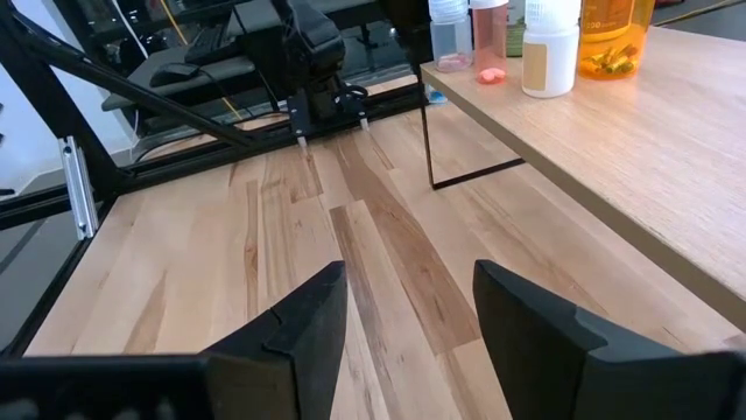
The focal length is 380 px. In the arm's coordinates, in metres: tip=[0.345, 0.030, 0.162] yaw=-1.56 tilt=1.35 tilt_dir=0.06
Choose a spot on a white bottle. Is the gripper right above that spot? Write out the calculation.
White bottle: at (553, 30)
Going straight down, the gripper lands: below the image
Error right in the image: about 0.103 m
Error up in the image: about 0.178 m
Image right, in the arm's axes = (cos(yaw), sin(yaw)) = (cos(-1.56), sin(-1.56)) = (0.011, -1.000)
Image up, in the arm's axes = (-sin(yaw), cos(yaw)) = (1.000, 0.011)
Move = error right * image right + error up * image up = 0.103 * (0.011, -1.000) + 0.178 * (1.000, 0.011) = (0.179, -0.101) m
Target = tip + move = (0.345, 0.030) + (0.179, -0.101) = (0.524, -0.071) m
Length of the move = sqrt(0.179^2 + (-0.101)^2) = 0.206 m
Lined up (within 0.02 m)? 0.206 >= 0.02, so no
